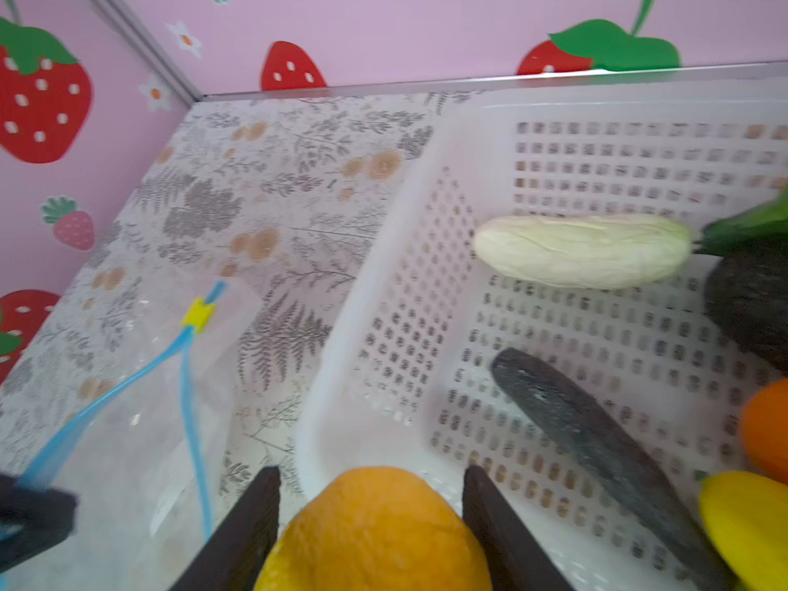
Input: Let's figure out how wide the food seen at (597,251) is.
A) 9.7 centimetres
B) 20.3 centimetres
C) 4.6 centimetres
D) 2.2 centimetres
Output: C
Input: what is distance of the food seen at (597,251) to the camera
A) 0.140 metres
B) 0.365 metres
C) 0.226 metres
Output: C
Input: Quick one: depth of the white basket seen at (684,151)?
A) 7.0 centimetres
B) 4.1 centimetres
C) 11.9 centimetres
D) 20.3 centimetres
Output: D
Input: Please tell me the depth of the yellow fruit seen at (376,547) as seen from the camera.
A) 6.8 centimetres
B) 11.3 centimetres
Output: A
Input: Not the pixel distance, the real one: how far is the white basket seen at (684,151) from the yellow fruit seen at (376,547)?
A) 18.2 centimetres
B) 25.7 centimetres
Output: B
